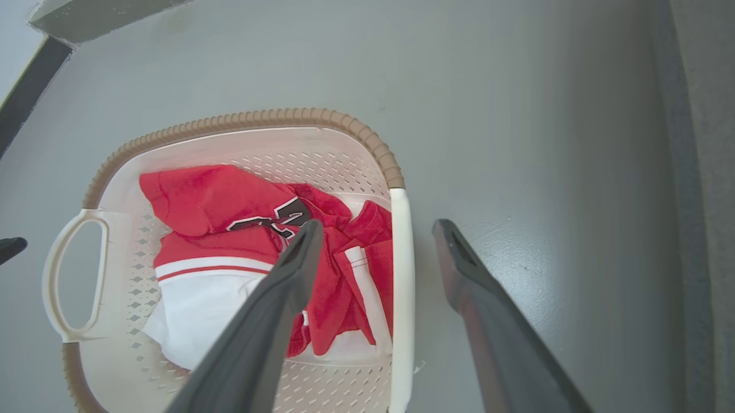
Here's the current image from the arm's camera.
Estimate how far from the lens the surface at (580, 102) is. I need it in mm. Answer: 259mm
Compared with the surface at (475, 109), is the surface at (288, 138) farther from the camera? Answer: no
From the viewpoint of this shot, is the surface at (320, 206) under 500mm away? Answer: yes
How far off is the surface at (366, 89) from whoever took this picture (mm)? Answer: 327mm
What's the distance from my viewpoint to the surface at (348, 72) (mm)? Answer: 337mm
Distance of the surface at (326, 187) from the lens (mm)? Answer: 292mm
